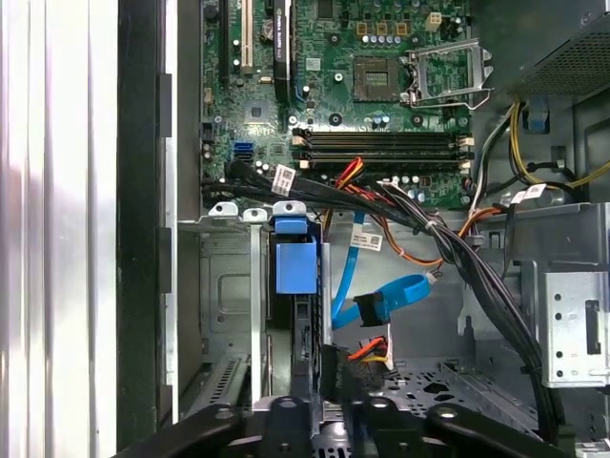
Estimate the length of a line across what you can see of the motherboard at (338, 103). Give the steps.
Real size ≈ 23.6 cm
Opposite edges: (201, 102), (466, 104)
Size in pixels = √((466 - 201)² + (104 - 102)²) = 265 px
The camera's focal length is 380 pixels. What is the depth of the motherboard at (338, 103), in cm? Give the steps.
Distance = focal length × real size / size in pixels = 380 × 23.6 / 265 = 33.8 cm
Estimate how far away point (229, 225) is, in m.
0.248
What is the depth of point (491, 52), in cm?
32.5
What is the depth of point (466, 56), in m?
0.339
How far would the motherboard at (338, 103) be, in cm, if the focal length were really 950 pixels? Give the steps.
Distance = focal length × real size / size in pixels = 950 × 23.6 / 265 = 84.6 cm
